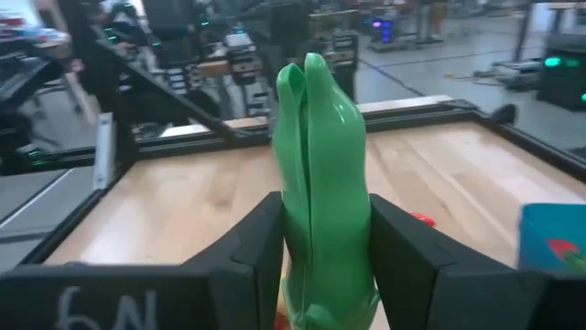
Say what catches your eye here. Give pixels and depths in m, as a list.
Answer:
- green toy vegetable [320, 174]: 0.086 m

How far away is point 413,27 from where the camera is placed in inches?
185.07

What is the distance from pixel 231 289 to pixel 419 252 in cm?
4.0

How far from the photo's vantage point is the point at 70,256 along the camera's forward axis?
38.2 centimetres

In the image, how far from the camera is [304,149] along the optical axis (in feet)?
0.292

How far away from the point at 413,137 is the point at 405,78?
354.1 cm

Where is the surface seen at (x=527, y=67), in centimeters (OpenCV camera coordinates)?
(261.2, -105.2, 322.8)

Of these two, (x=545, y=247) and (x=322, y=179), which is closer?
(x=322, y=179)

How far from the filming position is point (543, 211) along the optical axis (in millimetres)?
269

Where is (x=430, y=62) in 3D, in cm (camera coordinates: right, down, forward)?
(197.7, -141.8, 416.7)

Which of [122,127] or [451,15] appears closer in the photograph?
[122,127]

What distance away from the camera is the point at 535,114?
2.596 metres

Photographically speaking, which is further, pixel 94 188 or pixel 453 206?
pixel 94 188

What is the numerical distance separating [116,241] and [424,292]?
0.436 metres

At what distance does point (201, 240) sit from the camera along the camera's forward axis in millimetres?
379

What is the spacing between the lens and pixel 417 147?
0.541 metres

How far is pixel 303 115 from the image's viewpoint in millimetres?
90

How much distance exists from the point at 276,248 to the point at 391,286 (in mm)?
32
